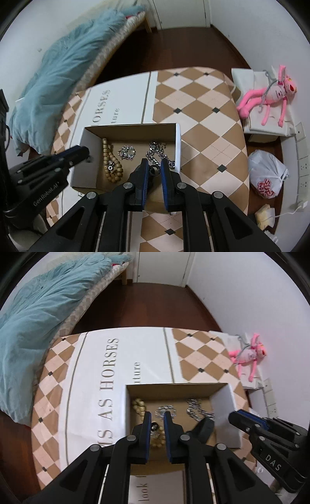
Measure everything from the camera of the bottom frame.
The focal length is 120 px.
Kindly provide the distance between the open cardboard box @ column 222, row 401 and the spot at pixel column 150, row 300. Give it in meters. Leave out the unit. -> 1.413
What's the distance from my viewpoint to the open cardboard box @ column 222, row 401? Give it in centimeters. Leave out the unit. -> 19.0
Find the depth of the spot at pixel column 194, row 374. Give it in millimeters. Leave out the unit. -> 259
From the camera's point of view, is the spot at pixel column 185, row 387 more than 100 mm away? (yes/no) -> Yes
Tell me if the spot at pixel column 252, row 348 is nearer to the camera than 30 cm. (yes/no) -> No
